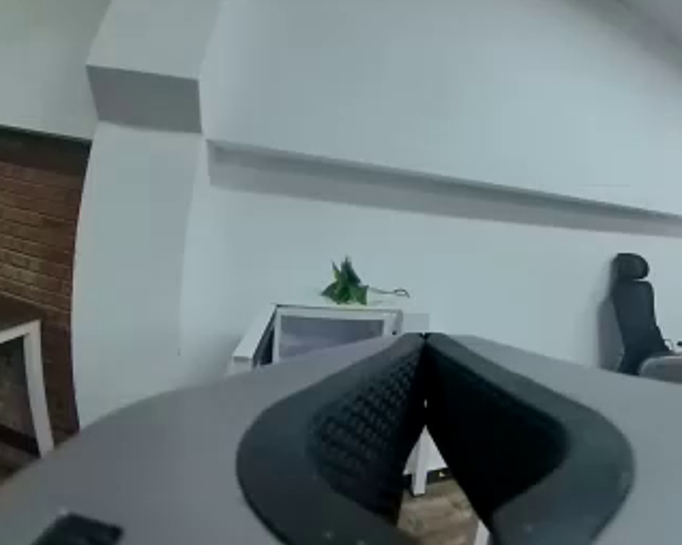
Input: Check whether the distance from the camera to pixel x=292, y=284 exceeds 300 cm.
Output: nope
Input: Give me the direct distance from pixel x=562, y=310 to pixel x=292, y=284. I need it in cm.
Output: 137
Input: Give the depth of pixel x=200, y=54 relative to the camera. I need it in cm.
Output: 88
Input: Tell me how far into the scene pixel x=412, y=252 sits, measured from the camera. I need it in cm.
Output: 138
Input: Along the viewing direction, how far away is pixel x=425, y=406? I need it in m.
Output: 0.11
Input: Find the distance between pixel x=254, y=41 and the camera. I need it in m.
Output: 1.05
